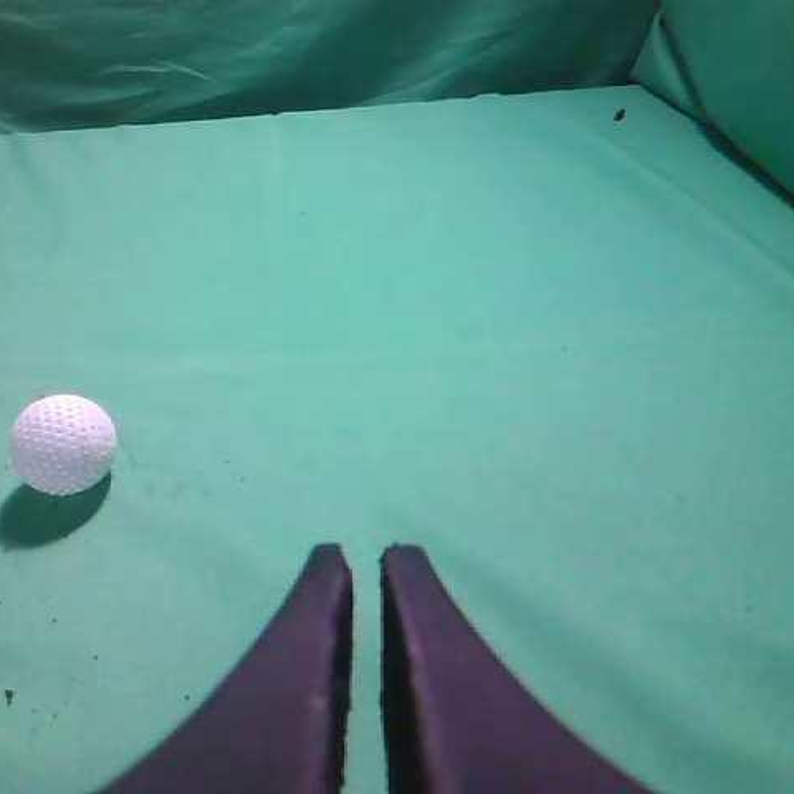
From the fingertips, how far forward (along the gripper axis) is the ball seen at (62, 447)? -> The ball seen at (62, 447): 16.8 cm.
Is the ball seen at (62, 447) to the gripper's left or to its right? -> Confirmed: left.
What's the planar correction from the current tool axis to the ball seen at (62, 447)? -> Move the gripper 10.8 cm to the left and 8.0 cm down.
